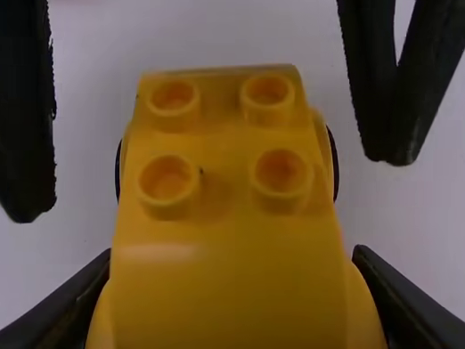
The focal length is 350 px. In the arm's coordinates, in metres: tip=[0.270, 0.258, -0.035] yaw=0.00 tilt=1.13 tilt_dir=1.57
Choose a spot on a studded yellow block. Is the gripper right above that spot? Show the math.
Studded yellow block: pixel (230, 260)
Going straight down, the gripper lands at: (238, 268)
Error right in the picture ~ -0.001 m
Error up in the picture ~ -0.013 m (as if seen from straight overhead; perspective puts the point's pixel above the landing spot)
Picture right, in the arm's axes = (cos(yaw), sin(yaw)) = (cos(0.00), sin(0.00)) = (1.000, 0.000)
Picture up, in the arm's axes = (-sin(yaw), cos(yaw)) = (0.000, 1.000)
Move = error right * picture right + error up * picture up = -0.001 * (1.000, 0.000) + (-0.013) * (0.000, 1.000) = (-0.001, -0.013) m
Goal = tip + move = (0.270, 0.258) + (-0.001, -0.013) = (0.269, 0.245) m
Length of the move = sqrt((-0.001)**2 + (-0.013)**2) = 0.013 m
Lined up (within 0.02 m)? 0.013 < 0.02, so yes
